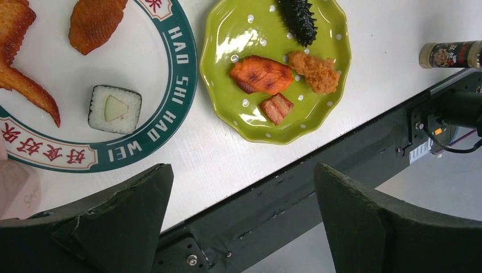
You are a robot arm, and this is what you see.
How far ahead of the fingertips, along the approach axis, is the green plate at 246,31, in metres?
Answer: 0.182
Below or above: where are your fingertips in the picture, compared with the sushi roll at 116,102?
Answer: below
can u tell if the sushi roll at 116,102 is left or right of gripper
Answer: left
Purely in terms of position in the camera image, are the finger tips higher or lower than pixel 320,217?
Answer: higher
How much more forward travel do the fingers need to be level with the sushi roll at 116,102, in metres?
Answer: 0.085
